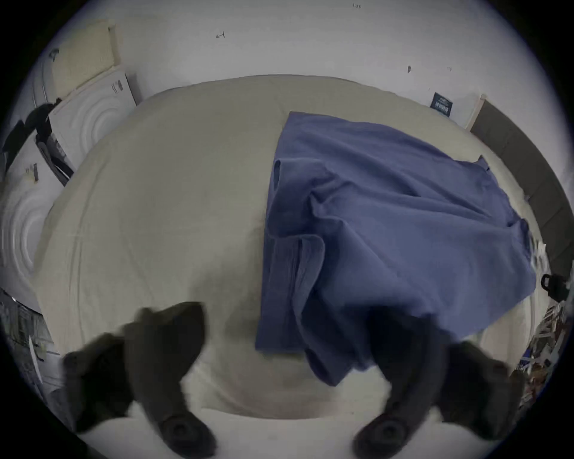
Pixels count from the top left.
<question>Along the viewing direction, how far away is the spot at column 188, row 190?</question>
<answer>I'd say 17.0cm.</answer>
<question>What distance is there between the spot at column 164, row 196 and the spot at column 222, row 90?</question>
<answer>They're about 49.0cm apart.</answer>
<question>Would you say the spot at column 164, row 196 sits under 9cm away from the camera? Return a boolean.</question>
<answer>false</answer>
<question>Between the spot at column 222, row 90 and the spot at column 171, row 239, which is at greater depth?</question>
<answer>The spot at column 222, row 90, I'd say.</answer>
<question>does the spot at column 340, row 108 exceed 23cm in distance from the camera
Return a boolean.</question>
<answer>true</answer>
<question>Distance of the spot at column 199, row 241 from camera < 9cm? Return a boolean.</question>
<answer>false</answer>
<question>Please report the distance between the lens and the spot at column 249, row 186.</question>
<answer>Roughly 16.9cm from the viewpoint.</answer>
